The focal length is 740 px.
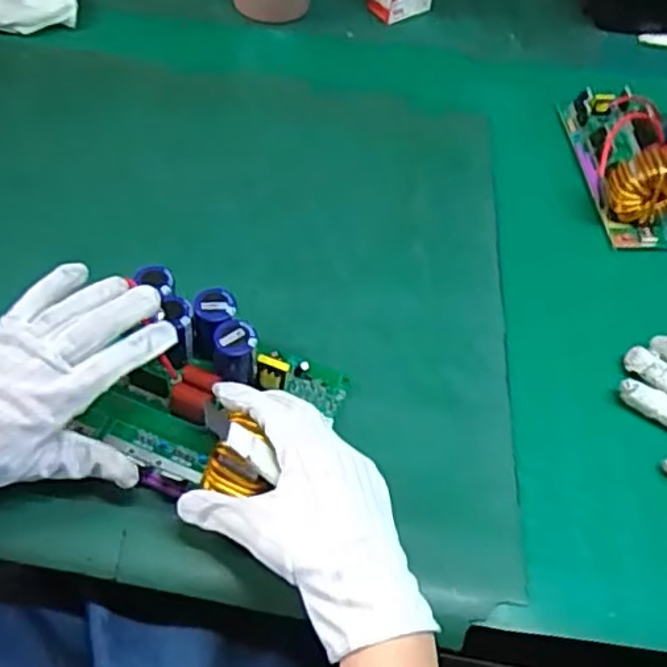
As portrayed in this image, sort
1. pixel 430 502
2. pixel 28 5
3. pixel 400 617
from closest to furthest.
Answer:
pixel 400 617 → pixel 430 502 → pixel 28 5

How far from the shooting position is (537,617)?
1.547 feet

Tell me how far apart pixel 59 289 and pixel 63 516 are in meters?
0.147

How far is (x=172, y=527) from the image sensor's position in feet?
1.548

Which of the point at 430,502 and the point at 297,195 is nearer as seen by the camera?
the point at 430,502

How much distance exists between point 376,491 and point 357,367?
146 mm

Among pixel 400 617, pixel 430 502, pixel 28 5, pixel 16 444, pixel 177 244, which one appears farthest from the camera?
pixel 28 5

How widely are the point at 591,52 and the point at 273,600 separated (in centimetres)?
72.7

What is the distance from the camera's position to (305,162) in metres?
0.657

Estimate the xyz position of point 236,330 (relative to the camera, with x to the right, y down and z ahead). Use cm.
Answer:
(-6.6, -0.2, 49.5)

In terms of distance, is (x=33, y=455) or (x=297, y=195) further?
(x=297, y=195)

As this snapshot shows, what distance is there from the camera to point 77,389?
43.0cm

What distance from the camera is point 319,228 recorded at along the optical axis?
2.061 feet

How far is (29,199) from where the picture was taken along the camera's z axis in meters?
0.638

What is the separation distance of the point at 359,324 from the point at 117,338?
0.204 metres

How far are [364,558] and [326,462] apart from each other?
0.056m

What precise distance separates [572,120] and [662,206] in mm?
140

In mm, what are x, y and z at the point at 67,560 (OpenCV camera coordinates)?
(-166, 142, 453)

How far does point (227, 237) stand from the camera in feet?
1.989

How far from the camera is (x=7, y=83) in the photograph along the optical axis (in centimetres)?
68.7

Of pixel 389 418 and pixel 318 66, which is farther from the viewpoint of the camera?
pixel 318 66

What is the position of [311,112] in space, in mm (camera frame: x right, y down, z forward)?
(-21, -208, 688)

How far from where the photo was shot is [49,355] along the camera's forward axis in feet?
1.413
